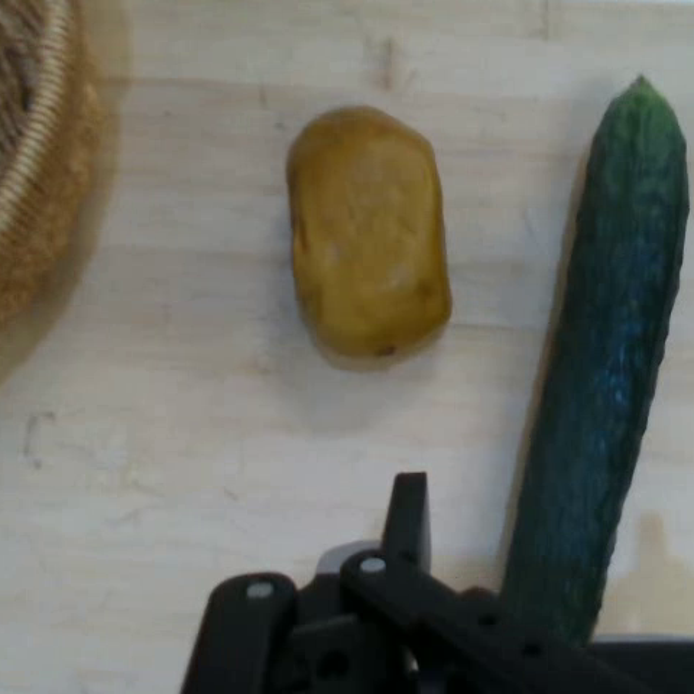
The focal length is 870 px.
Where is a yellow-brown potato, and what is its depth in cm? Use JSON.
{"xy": [370, 233], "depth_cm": 29.7}
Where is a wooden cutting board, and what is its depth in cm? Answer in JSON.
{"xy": [168, 479], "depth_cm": 33.6}
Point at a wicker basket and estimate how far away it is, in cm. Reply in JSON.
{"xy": [36, 174], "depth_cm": 28.4}
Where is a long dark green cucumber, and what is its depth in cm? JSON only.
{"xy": [607, 376], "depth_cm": 29.8}
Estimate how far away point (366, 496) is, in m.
0.33
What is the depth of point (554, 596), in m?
0.29
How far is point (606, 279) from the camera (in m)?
0.31
